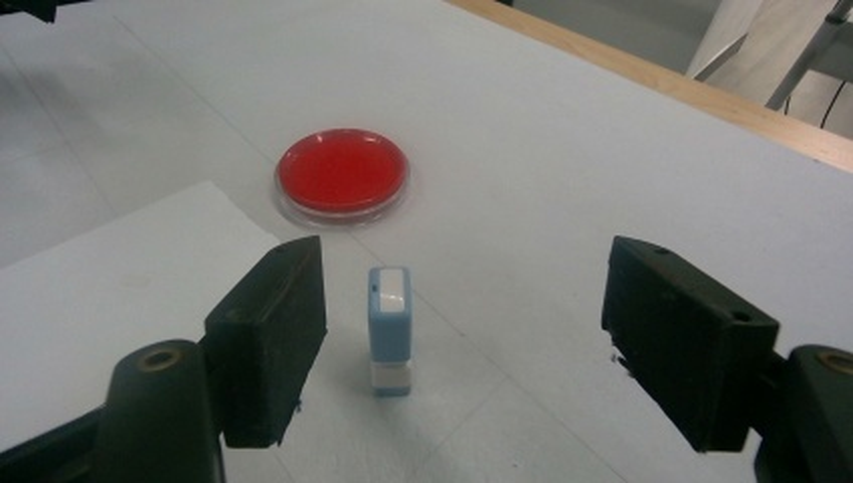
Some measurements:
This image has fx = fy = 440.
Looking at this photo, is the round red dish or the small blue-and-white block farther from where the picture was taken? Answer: round red dish
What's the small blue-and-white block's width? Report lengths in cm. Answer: 1.4
